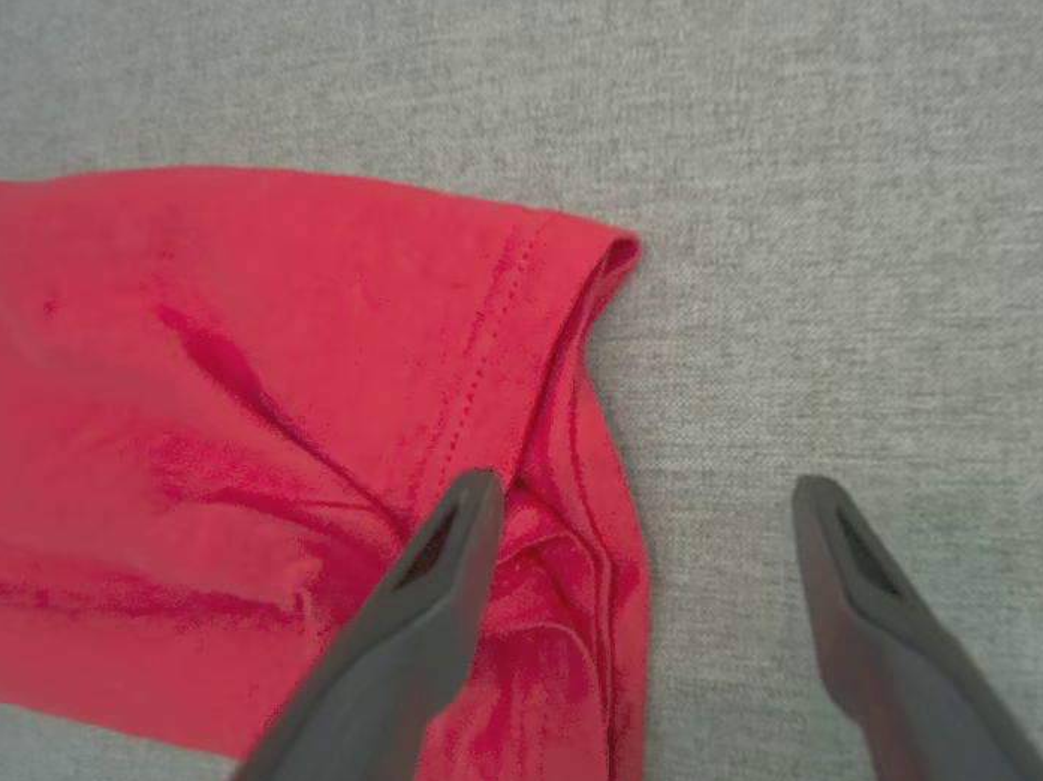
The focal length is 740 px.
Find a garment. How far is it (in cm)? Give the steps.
Location: (111, 383)
Edges: (108, 728), (208, 168)
Span in pixels = sqrt((208 - 108)^2 + (728 - 168)^2) = 569 px
True span: about 13.4 cm
Distance from the camera = focal length * true span / span in pixels = 740 * 13.4 / 569 = 17.4 cm
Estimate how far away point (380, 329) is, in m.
0.14
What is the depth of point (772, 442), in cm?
13.0
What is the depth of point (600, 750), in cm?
13.3
